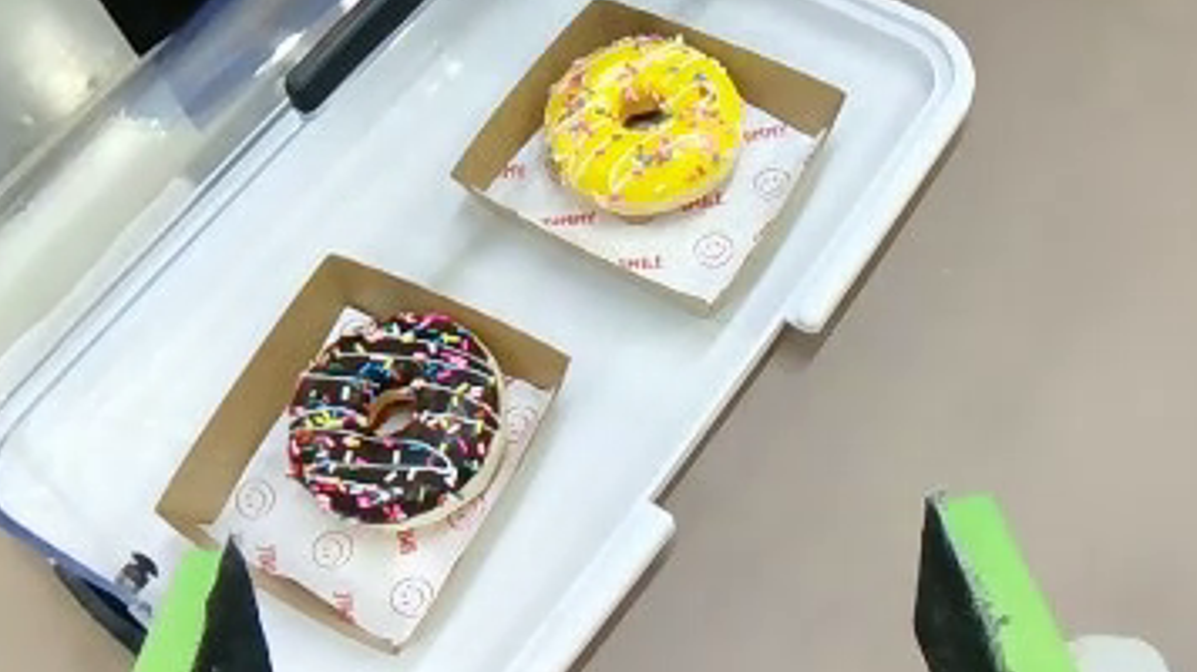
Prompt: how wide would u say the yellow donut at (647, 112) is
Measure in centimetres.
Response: 9.1 cm

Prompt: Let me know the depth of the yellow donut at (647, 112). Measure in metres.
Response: 0.574 m

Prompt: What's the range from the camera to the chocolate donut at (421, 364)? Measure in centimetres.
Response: 50.1 cm

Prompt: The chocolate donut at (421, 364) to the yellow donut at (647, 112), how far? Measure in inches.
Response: 6.5 in

